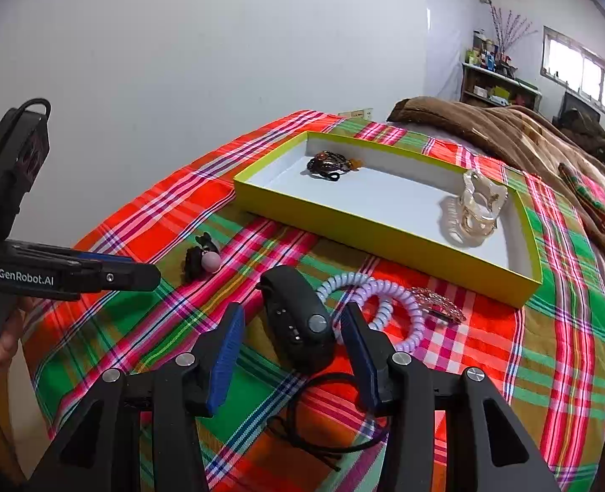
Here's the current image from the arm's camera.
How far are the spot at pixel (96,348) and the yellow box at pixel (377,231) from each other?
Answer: Just about 23.2cm.
